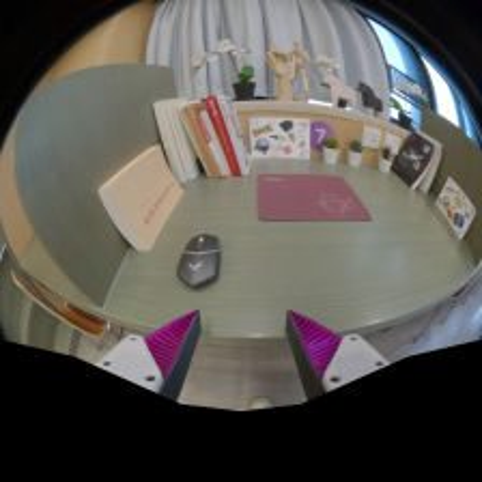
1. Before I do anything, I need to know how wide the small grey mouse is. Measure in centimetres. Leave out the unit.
6.4
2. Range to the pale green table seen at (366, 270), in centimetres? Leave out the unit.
26.1
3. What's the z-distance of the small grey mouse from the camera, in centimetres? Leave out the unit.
27.3
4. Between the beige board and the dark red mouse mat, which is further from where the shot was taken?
dark red mouse mat
